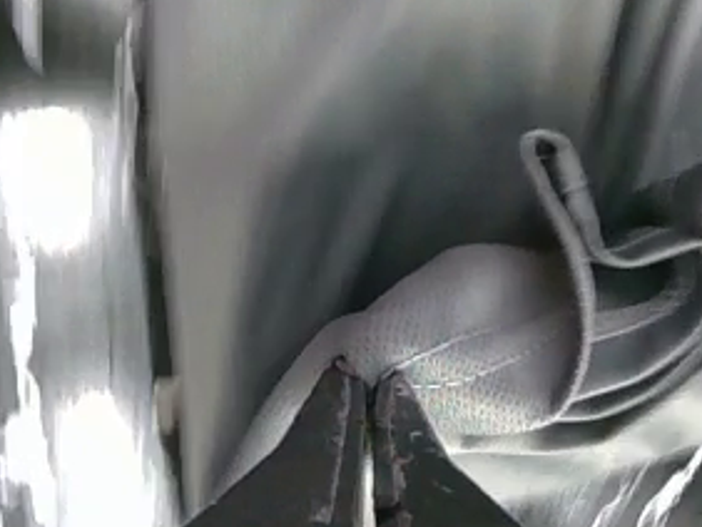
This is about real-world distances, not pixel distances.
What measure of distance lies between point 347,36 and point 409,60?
16 mm

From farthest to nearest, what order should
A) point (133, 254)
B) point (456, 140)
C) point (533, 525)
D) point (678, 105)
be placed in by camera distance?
point (678, 105) > point (456, 140) > point (133, 254) > point (533, 525)

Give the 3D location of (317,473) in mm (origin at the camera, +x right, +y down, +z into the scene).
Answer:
(-3, 22, 99)

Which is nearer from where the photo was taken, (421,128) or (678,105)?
(421,128)

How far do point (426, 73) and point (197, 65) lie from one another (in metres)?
0.050

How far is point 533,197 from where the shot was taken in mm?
233

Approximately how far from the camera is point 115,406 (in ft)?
0.695

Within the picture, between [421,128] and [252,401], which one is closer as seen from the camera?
[421,128]

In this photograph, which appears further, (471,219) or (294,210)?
(471,219)

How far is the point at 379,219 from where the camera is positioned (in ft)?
0.706

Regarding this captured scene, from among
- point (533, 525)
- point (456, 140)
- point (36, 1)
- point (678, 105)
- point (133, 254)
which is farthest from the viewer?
point (678, 105)

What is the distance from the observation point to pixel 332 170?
0.665ft

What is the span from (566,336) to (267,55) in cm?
7.6

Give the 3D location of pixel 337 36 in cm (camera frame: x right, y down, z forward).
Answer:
(-0.2, -4.4, 18.7)

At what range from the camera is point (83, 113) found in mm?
173

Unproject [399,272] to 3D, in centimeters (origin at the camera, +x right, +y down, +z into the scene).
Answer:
(1.1, 0.2, 22.5)

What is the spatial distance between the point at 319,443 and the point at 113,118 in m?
0.090

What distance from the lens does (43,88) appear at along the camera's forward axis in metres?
0.168

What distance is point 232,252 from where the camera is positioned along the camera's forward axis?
0.666ft

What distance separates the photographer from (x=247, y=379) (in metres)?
0.224

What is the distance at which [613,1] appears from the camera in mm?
216

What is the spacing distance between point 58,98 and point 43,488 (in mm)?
92
